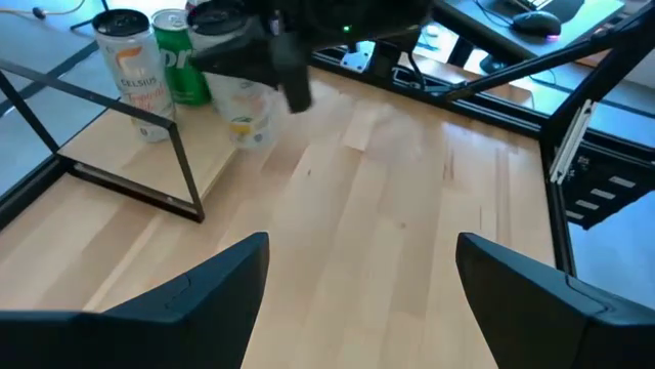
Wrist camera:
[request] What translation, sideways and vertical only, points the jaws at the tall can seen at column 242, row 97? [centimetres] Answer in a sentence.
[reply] To line the gripper up with the tall can seen at column 242, row 97, it should move 10 cm to the left and 3 cm up.
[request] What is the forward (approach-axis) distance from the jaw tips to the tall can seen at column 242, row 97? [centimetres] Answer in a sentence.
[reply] Counting only the direction the gripper points, the tall can seen at column 242, row 97 is ahead of the jaw tips by 25 cm.
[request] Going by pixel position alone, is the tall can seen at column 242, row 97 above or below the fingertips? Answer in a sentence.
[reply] In the image, the tall can seen at column 242, row 97 is above the fingertips.
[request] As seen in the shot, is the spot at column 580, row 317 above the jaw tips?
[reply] No.
